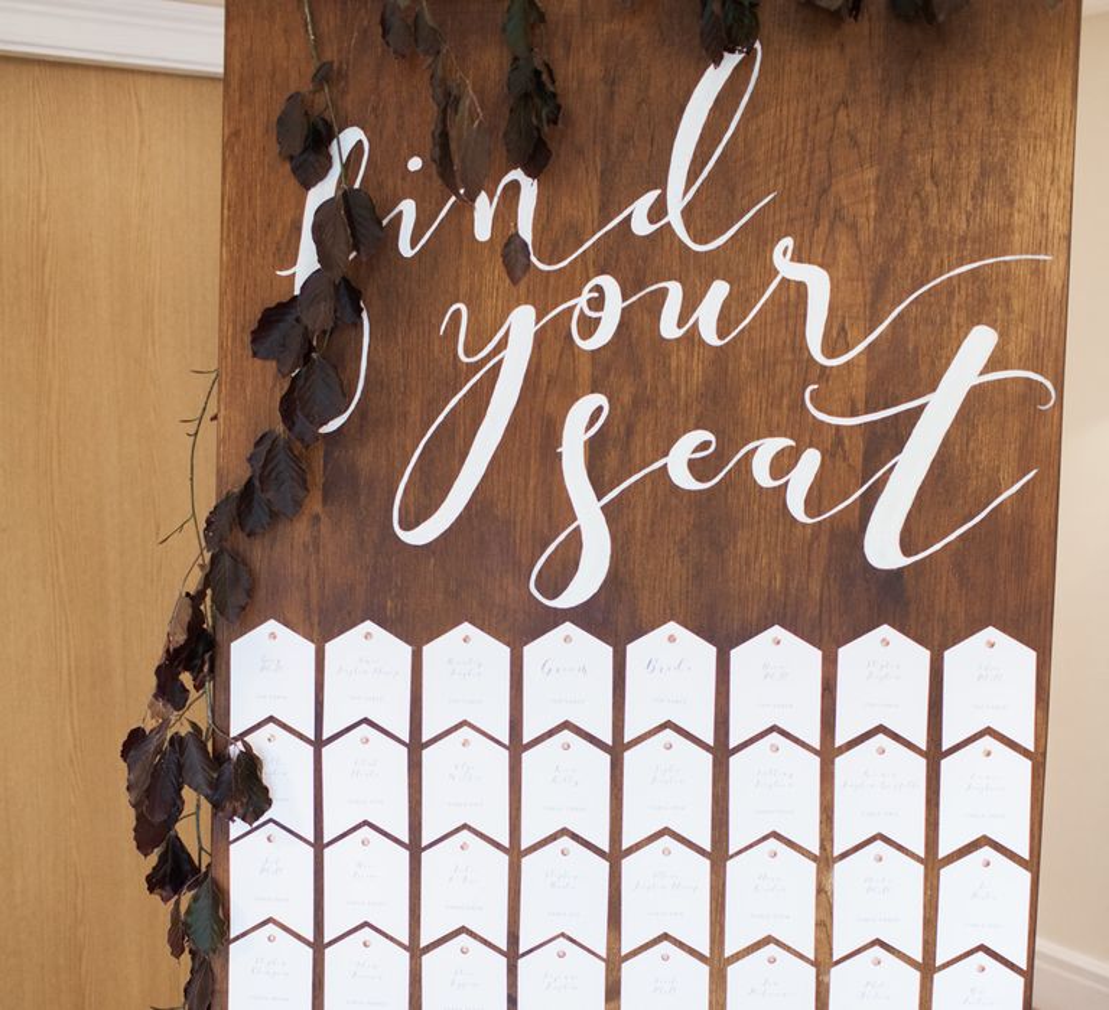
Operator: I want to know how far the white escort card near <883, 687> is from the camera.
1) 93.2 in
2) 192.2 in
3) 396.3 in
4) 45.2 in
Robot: 4
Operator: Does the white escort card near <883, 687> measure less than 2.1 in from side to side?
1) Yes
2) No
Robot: 2
